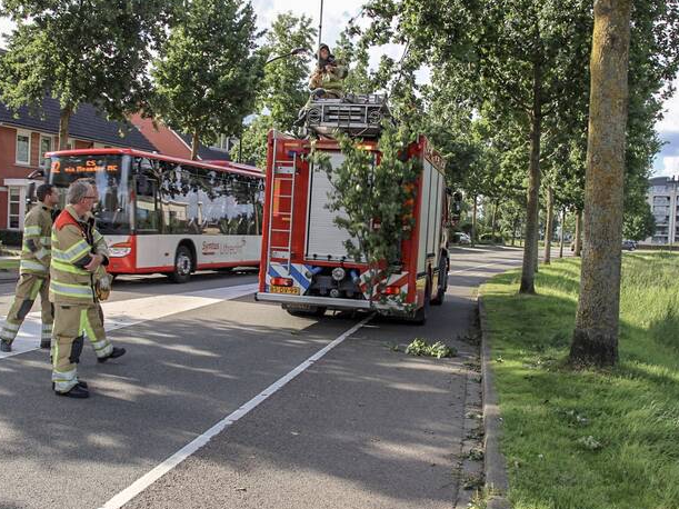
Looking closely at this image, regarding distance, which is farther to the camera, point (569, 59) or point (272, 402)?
point (569, 59)

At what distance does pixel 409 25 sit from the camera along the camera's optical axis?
1272 centimetres

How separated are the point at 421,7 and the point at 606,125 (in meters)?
5.27

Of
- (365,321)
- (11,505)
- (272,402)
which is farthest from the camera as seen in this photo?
(365,321)

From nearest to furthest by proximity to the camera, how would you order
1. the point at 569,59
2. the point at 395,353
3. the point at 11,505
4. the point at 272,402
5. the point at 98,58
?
the point at 11,505
the point at 272,402
the point at 395,353
the point at 569,59
the point at 98,58

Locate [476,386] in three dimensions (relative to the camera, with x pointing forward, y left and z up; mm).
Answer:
(8309, -1479, -1432)

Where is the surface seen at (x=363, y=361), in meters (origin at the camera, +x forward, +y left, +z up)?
(9.37, -0.30, -1.32)

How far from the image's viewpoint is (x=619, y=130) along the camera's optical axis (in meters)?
8.19

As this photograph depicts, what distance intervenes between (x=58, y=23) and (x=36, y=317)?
12.1 metres

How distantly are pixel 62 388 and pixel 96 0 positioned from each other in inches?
631

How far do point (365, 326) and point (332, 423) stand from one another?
6382mm

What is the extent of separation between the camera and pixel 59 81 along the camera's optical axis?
20.8 m

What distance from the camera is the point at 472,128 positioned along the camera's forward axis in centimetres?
2207

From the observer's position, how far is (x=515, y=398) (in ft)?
23.4

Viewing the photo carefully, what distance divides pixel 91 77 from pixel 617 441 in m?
18.8

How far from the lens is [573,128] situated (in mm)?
17855

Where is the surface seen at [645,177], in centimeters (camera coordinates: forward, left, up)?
(3887, -1530, 386)

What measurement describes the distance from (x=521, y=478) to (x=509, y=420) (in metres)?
1.45

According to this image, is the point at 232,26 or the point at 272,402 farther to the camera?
the point at 232,26

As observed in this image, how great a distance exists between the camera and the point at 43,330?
8514mm

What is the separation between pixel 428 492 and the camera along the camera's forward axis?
4888 mm

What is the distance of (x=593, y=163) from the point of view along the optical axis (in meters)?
8.28
